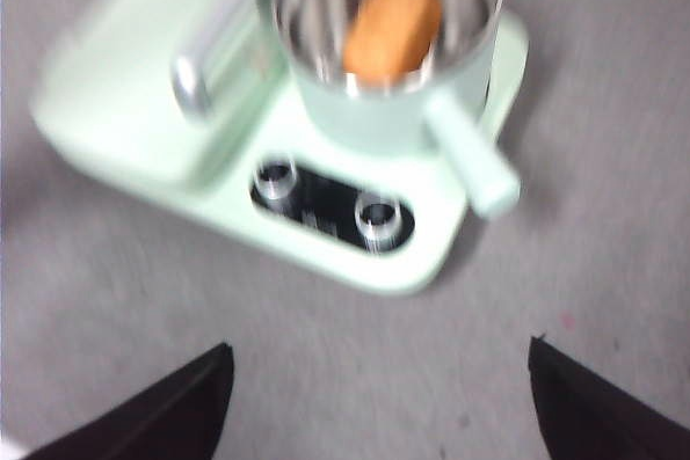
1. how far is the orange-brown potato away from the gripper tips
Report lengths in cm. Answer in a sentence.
The orange-brown potato lies roughly 28.4 centimeters from the fingertips.
